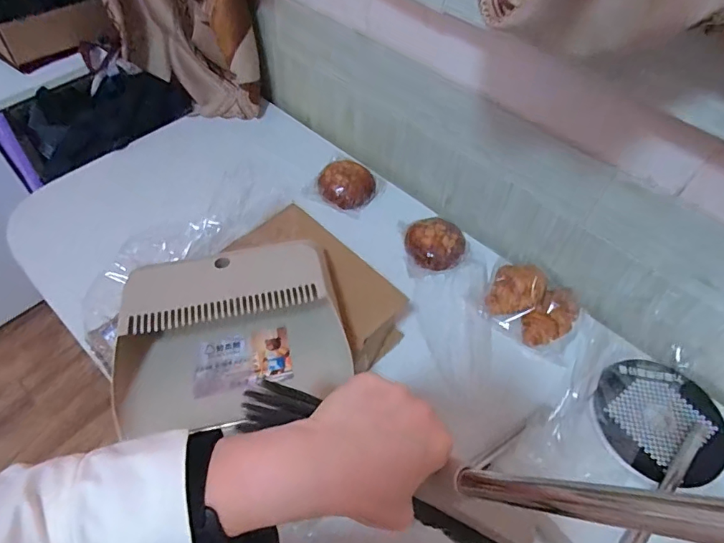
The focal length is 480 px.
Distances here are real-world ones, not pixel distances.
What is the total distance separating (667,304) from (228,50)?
0.908 m

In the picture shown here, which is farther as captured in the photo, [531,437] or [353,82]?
[353,82]

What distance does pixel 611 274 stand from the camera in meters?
0.728

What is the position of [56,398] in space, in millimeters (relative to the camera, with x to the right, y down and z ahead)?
(-912, 379, 1419)

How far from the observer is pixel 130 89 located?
1009 millimetres

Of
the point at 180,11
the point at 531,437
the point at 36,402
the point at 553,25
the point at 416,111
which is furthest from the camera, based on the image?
the point at 36,402

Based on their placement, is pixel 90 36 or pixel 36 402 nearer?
pixel 90 36

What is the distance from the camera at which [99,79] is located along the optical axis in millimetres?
1012

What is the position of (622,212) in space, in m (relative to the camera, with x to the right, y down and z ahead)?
(0.356, -0.081, 0.651)

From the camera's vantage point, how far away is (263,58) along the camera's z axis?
1011mm

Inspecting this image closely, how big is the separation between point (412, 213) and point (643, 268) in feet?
1.261

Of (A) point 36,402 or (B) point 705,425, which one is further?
(A) point 36,402

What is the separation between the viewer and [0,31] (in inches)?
37.09

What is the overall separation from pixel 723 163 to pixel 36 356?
1.696 m

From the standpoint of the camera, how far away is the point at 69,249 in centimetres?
89.1

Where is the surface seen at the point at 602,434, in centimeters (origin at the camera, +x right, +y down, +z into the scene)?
(32.8, 22.2, 64.8)

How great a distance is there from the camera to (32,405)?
1.394m

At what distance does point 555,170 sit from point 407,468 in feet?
1.825

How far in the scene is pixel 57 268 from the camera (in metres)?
0.885

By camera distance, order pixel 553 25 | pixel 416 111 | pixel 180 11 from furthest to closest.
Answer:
pixel 180 11 → pixel 416 111 → pixel 553 25

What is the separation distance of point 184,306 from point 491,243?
53.2cm

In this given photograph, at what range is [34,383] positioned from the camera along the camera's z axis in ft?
4.602

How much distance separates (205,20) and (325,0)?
26.5 centimetres
